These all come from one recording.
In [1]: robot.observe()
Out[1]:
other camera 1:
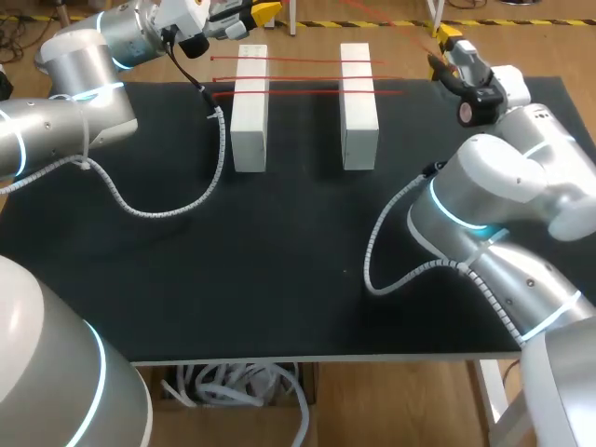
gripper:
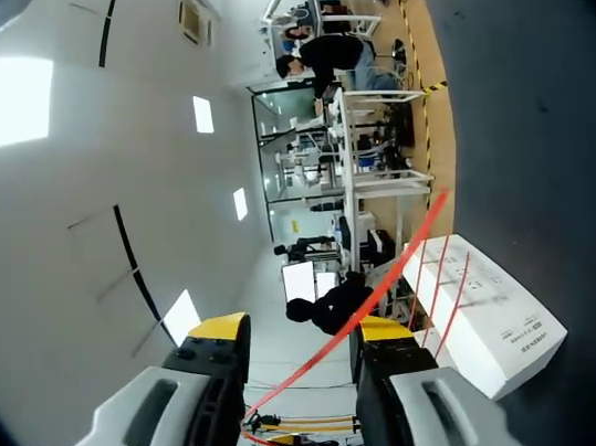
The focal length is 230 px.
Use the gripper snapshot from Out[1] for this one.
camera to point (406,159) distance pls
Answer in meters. About 2.19 meters
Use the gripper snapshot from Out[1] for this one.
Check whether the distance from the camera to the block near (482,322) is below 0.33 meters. Yes
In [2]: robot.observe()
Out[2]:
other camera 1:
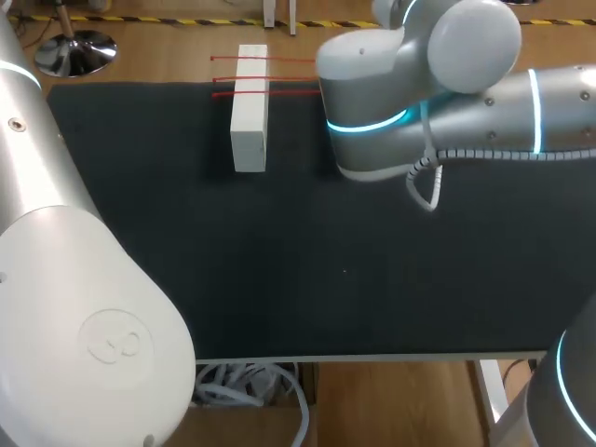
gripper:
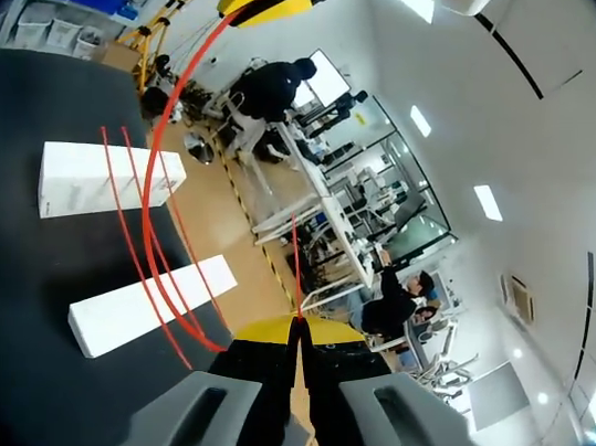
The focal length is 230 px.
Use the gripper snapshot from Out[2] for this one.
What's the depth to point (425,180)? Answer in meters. About 5.09 meters
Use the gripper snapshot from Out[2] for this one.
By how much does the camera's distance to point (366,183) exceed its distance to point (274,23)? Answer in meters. About 1.26 meters
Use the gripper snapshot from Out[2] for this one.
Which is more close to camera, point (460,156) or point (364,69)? Point (460,156)
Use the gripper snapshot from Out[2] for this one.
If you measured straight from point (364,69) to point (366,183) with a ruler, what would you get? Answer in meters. About 2.70 meters
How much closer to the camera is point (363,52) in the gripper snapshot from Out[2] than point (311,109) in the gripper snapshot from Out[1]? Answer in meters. 2.18 meters
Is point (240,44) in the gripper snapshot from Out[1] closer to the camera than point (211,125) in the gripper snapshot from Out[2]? No
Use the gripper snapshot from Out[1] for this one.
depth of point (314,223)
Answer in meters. About 6.23 meters
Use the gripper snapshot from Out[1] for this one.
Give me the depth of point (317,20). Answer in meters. About 1.87 meters
